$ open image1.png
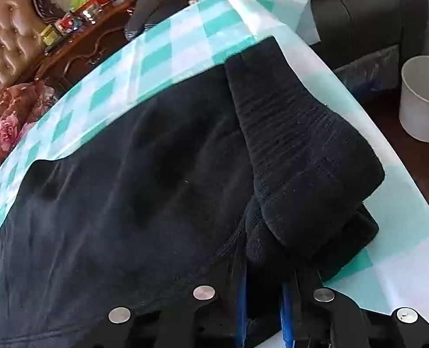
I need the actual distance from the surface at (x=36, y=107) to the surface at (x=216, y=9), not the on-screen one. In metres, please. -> 1.085 m
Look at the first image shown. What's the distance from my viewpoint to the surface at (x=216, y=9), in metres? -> 0.390 m
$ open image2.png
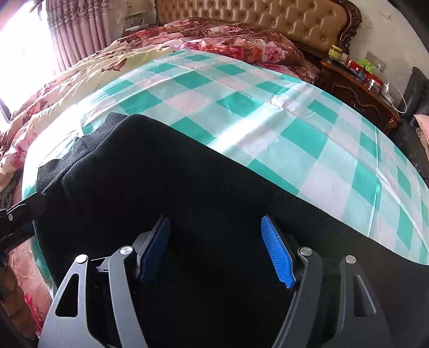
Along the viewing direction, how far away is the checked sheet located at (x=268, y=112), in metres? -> 0.222 m
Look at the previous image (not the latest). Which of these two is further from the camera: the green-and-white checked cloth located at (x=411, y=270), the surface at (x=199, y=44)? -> The surface at (x=199, y=44)
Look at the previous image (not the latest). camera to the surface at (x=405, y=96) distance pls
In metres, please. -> 0.654 m
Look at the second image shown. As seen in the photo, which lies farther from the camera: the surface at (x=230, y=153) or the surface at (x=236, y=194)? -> The surface at (x=230, y=153)
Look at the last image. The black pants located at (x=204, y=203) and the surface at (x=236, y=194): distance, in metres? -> 0.025 m
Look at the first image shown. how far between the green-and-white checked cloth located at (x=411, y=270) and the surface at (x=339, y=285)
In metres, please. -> 0.046 m
